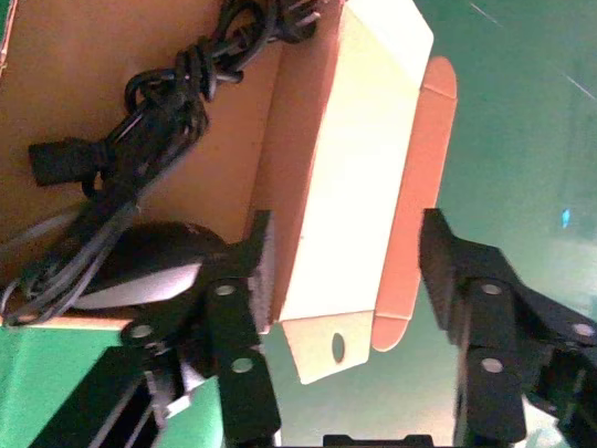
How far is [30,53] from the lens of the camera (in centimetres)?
26.7

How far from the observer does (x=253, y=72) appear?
0.35 metres

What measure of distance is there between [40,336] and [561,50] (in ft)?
2.38

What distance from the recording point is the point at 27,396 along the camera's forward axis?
287 mm

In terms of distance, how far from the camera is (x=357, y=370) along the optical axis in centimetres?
47.1

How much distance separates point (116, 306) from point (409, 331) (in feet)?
1.09

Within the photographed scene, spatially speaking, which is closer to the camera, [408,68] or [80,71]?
[80,71]

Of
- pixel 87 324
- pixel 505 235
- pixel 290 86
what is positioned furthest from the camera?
pixel 505 235

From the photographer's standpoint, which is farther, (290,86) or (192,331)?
(290,86)

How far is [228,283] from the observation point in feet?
0.40

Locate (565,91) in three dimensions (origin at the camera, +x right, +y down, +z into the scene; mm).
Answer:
(397, -197, 692)

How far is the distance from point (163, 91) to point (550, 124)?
0.58 metres

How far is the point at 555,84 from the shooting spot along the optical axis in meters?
0.67

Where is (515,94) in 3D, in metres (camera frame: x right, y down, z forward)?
(0.278, -0.165, 0.600)

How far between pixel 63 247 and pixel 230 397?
18.9cm

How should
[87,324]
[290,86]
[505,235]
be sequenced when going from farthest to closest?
[505,235] → [290,86] → [87,324]

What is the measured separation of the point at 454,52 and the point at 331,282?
294mm

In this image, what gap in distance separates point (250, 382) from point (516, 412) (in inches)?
1.88

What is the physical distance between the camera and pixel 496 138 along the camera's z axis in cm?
58.4

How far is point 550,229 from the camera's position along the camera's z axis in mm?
712

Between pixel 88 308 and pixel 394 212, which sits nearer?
pixel 88 308

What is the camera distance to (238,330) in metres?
0.10

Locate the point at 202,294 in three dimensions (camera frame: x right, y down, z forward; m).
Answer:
(-0.023, 0.017, 0.120)
